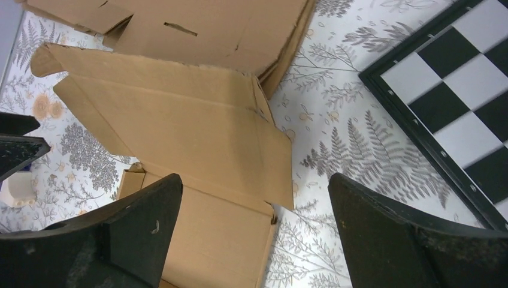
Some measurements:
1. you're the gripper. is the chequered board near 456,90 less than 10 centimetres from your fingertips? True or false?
False
